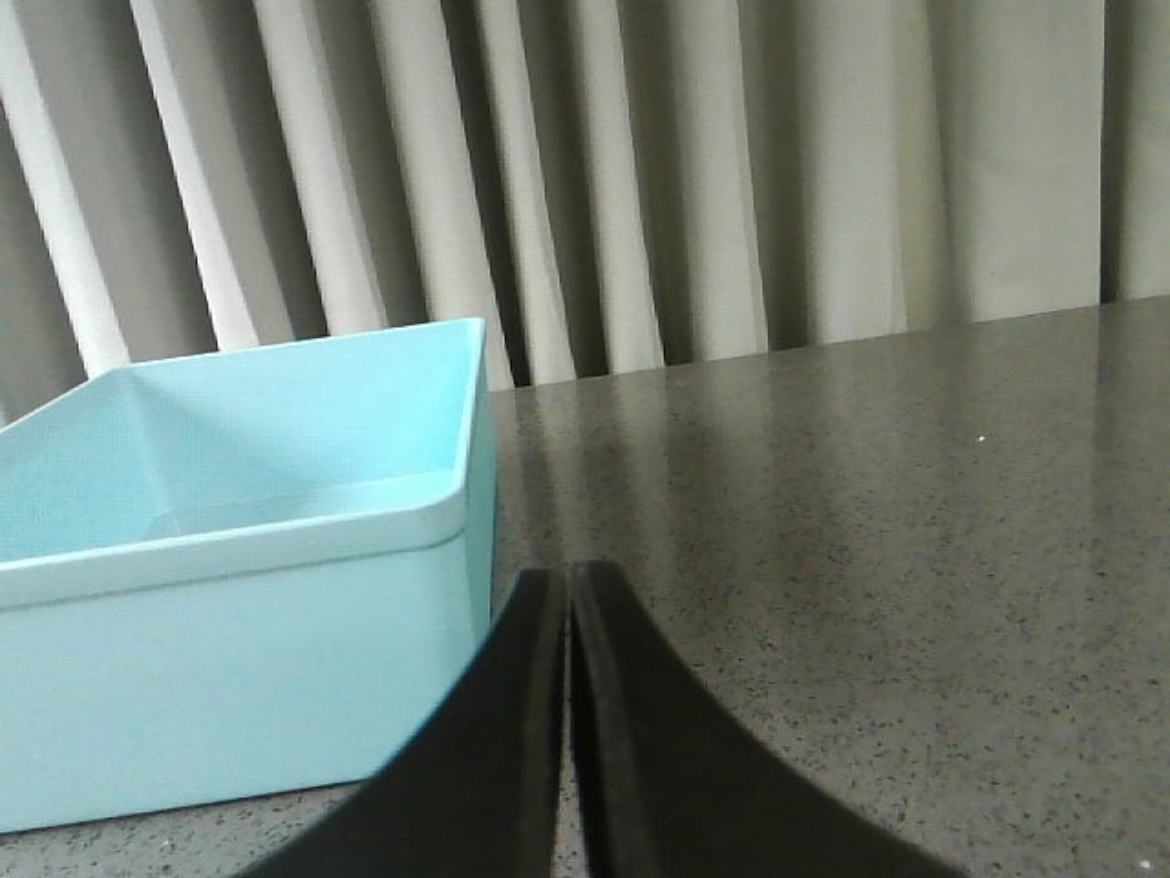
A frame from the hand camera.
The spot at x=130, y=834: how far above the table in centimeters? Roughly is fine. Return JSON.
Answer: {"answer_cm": 0}
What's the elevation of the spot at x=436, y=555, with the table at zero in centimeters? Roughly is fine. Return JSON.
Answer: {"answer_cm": 8}
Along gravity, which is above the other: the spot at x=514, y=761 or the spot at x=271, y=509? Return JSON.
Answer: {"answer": "spot at x=514, y=761"}
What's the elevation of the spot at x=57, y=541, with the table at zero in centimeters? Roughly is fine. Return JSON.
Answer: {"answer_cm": 4}
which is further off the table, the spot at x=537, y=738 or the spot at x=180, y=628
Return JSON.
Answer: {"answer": "spot at x=537, y=738"}
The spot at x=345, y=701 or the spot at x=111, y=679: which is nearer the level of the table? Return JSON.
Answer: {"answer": "spot at x=345, y=701"}
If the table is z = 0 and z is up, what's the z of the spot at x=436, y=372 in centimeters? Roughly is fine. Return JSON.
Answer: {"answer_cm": 7}
